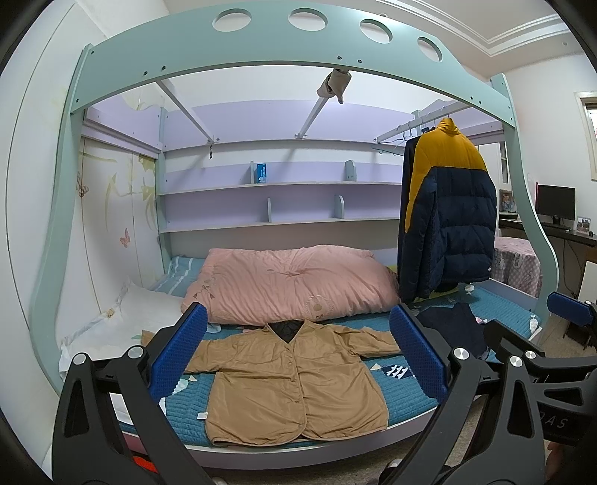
How far off is the pink quilt at pixel (x=295, y=284) from whoever took this picture?
About 947 millimeters.
If I'm looking through this camera, how far away is the tan button-front jacket at pixel (x=295, y=381)?
About 596 millimeters.
Which is the more faraway one, the point at (x=106, y=292) or the point at (x=395, y=240)?
The point at (x=395, y=240).
Which has more distance from the camera: the point at (x=128, y=240) or the point at (x=228, y=120)?
The point at (x=228, y=120).
Compare the point at (x=347, y=222) with the point at (x=213, y=259): which one is closer to the camera?
The point at (x=213, y=259).
